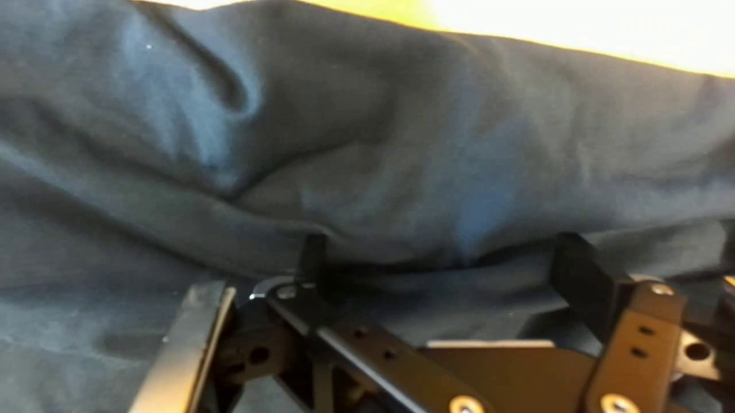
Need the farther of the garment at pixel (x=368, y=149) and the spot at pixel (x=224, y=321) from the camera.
the garment at pixel (x=368, y=149)
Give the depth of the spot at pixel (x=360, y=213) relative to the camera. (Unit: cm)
about 15.6 cm
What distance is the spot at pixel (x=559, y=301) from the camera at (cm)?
about 16.9 cm
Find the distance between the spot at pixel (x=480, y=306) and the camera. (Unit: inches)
about 6.5 in
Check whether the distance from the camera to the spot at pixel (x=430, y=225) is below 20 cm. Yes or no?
yes
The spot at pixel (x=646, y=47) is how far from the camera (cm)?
about 16.5 cm
